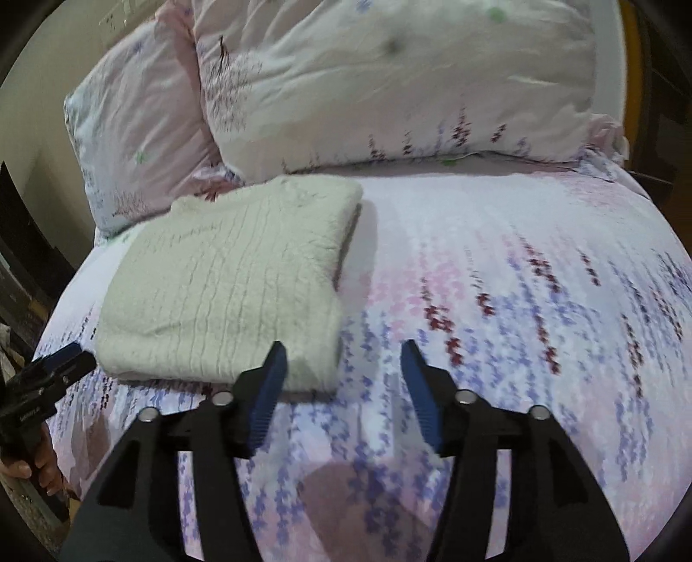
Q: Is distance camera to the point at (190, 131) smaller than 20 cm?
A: Nope.
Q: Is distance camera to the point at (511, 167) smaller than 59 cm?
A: Yep.
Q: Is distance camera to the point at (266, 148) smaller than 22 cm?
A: Nope.
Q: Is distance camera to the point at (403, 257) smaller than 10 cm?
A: Nope.
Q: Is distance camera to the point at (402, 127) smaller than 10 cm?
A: Nope.
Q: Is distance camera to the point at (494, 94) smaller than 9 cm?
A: Nope.
